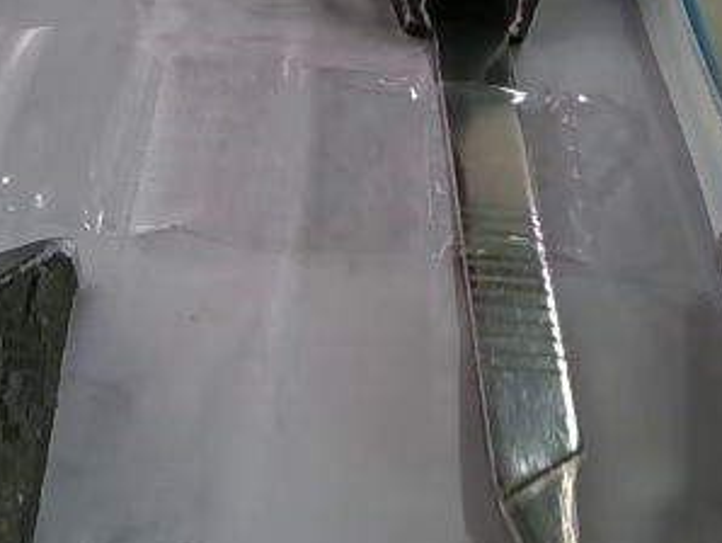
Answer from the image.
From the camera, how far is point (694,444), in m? 0.097 meters.
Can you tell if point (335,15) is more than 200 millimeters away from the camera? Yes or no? No.
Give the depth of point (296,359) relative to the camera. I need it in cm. 10.0 centimeters.
